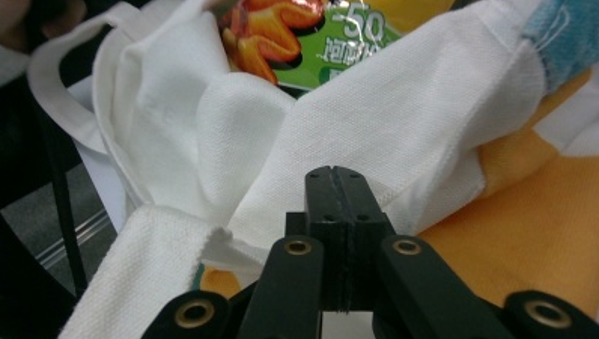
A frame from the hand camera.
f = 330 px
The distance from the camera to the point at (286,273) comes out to 6cm.
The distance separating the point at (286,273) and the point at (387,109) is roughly 8cm.
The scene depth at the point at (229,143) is 14cm.
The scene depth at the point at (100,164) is 22cm.
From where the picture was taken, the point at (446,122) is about 12cm away.
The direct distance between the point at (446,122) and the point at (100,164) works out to 22cm.
